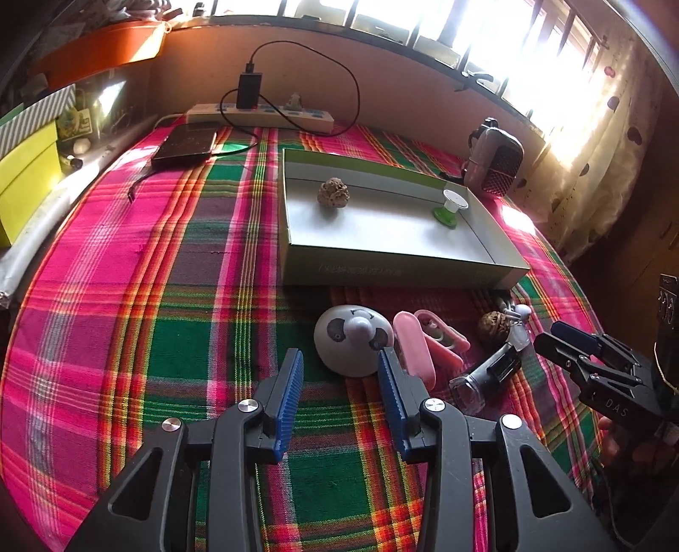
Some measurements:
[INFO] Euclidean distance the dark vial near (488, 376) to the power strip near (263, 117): 45.2 centimetres.
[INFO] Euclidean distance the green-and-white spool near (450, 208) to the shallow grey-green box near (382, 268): 16.5 centimetres.
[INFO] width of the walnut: 2.8 centimetres.
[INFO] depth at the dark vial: 14.0 centimetres.
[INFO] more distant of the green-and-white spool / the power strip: The power strip.
